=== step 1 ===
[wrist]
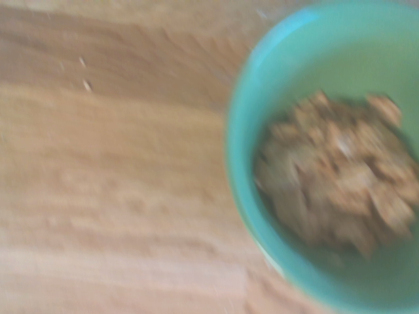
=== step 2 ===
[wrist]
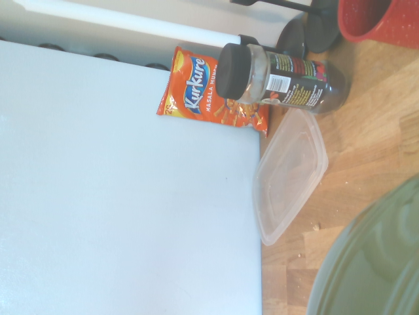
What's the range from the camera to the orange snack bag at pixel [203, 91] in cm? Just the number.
65.0
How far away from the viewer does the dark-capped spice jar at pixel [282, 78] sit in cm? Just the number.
45.4
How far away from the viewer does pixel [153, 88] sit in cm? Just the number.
69.5
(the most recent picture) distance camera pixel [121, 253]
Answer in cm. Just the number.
59.7
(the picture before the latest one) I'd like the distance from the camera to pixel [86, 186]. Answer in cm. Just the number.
24.5
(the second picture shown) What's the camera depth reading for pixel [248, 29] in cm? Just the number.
67.6
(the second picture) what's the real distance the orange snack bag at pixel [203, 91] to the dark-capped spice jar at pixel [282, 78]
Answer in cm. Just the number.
21.8
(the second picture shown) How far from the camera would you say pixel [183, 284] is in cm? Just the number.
61.1
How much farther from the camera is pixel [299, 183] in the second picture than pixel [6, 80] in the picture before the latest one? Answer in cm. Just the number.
31.4
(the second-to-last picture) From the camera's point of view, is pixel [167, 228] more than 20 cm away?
yes
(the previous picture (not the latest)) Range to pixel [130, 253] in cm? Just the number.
24.4
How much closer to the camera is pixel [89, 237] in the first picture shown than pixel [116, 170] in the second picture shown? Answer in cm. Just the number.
38.9
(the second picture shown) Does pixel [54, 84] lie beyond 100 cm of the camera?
no
